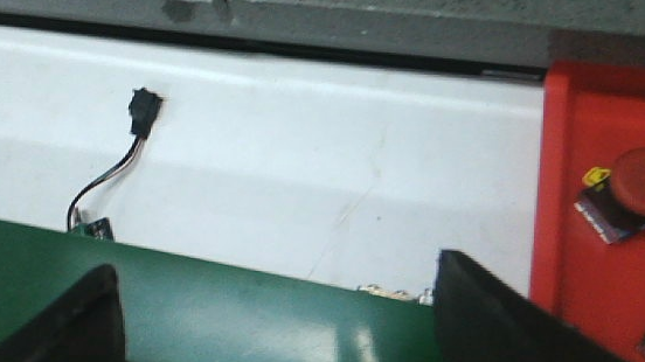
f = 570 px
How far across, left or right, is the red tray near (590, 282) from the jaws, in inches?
Right: 8 in.
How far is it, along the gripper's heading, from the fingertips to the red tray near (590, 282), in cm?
21 cm.
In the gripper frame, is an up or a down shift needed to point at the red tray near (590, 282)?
Down.
